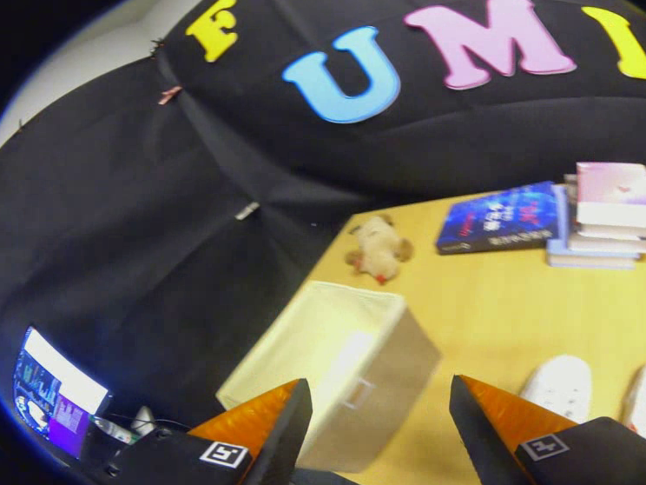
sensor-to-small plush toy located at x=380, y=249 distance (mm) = 639
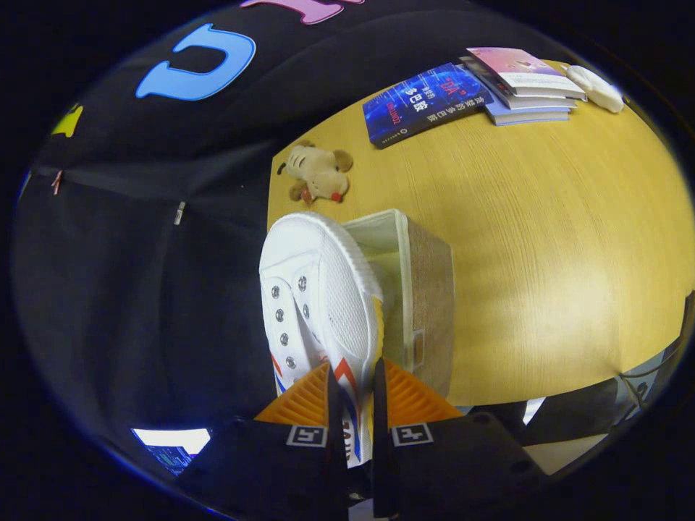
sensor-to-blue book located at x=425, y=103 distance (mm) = 329
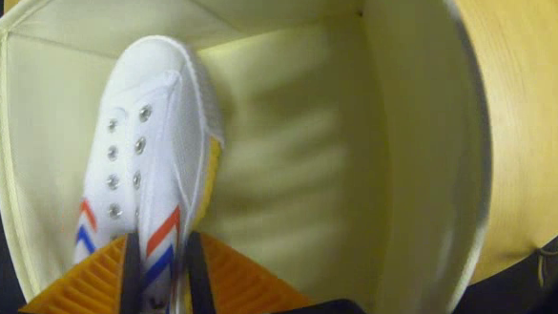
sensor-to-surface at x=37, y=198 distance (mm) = 128
